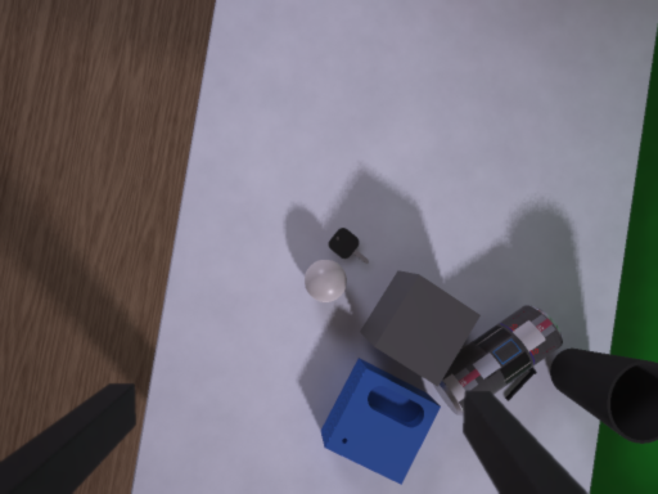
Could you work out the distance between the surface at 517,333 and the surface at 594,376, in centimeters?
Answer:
8.0 cm
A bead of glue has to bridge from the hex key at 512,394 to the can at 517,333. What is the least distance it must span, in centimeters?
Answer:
1.6 cm
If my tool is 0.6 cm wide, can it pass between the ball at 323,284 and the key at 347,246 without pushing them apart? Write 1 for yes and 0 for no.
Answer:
1
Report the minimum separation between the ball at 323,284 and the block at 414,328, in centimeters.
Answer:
4.3 cm
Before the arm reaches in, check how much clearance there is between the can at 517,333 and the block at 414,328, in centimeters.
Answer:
0.9 cm
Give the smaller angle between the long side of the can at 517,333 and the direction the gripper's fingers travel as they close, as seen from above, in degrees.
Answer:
33 deg
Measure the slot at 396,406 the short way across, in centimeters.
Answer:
2.5 cm
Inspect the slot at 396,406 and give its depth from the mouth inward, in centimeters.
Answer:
1.3 cm
